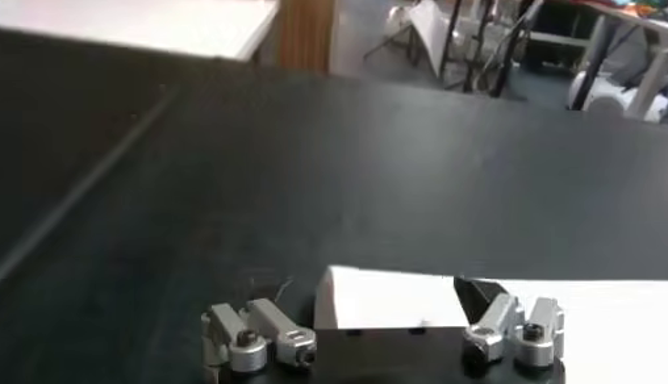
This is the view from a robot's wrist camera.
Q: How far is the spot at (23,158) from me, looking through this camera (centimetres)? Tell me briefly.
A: The spot at (23,158) is at a depth of 34.0 centimeters.
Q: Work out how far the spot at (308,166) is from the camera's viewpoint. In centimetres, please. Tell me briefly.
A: The depth of the spot at (308,166) is 37.7 centimeters.
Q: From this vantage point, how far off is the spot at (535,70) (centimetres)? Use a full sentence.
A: The distance from the camera to the spot at (535,70) comes out to 354.9 centimeters.
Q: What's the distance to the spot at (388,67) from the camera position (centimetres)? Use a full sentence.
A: The distance between the lens and the spot at (388,67) is 319.7 centimeters.
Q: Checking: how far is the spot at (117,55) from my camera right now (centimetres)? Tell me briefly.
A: The spot at (117,55) sits 52.9 centimeters from the camera.
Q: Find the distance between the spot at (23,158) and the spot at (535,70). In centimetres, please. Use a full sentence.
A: A string stretched from the spot at (23,158) to the spot at (535,70) would measure 388.9 centimeters.
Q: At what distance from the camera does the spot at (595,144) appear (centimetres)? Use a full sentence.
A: The camera is separated from the spot at (595,144) by 48.6 centimeters.
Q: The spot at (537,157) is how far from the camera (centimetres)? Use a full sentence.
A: The z-distance from the camera to the spot at (537,157) is 44.1 centimeters.
